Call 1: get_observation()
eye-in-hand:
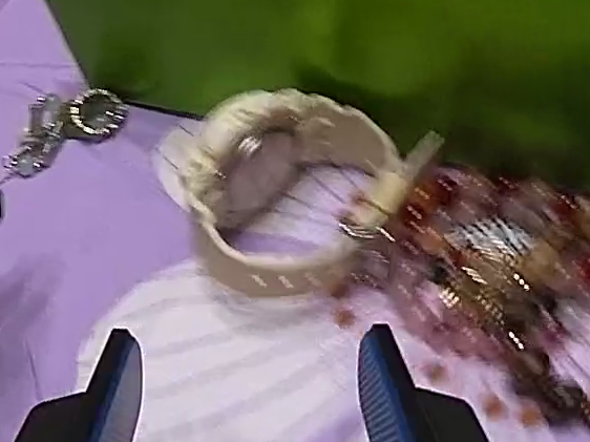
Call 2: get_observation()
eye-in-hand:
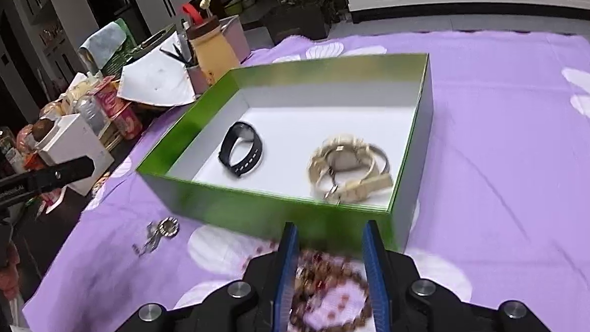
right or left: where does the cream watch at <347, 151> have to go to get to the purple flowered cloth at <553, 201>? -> right
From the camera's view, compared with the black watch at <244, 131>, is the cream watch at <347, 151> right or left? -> right
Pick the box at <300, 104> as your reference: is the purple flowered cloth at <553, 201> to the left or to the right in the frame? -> right
